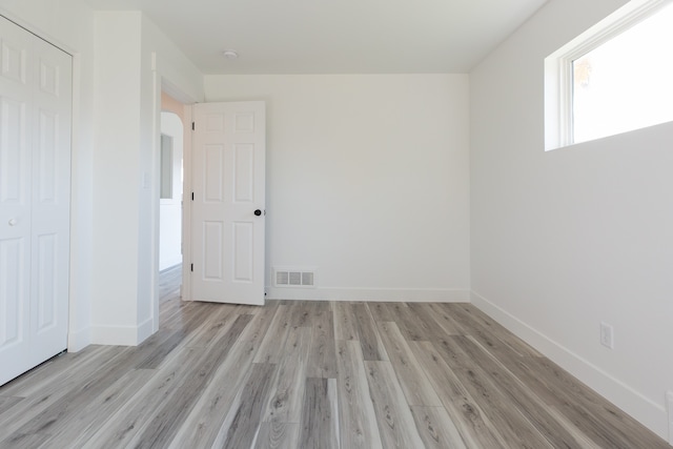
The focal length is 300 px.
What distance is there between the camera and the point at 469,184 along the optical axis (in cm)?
326

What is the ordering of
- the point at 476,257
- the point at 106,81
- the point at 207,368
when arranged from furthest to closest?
the point at 476,257 > the point at 106,81 > the point at 207,368

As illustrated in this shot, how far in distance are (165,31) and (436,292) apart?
3554 millimetres

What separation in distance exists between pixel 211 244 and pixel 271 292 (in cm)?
84

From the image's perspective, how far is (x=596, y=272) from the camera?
5.63ft

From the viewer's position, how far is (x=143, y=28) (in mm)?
2229

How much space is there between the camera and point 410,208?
10.8 ft

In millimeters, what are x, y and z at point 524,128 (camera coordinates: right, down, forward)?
(1494, -761, 2350)

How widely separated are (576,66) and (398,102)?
1.60 meters

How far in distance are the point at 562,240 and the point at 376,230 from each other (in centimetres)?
170

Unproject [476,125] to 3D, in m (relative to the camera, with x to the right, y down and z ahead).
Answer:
(1.47, -1.03, 3.08)

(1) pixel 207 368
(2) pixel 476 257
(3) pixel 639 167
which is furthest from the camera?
(2) pixel 476 257

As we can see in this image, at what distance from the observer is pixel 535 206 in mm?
2227

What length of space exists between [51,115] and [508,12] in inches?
129

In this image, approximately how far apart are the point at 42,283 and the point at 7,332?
1.03 feet

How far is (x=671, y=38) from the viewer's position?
1.43 m

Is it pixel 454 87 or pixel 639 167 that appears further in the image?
pixel 454 87

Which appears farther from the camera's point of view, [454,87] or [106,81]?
[454,87]

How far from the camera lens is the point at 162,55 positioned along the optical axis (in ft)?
8.11

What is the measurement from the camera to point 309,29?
244cm

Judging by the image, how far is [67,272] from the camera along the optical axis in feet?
6.77

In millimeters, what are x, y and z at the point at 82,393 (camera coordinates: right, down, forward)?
(-1377, 918, 1601)

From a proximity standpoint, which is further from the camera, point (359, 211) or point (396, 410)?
point (359, 211)
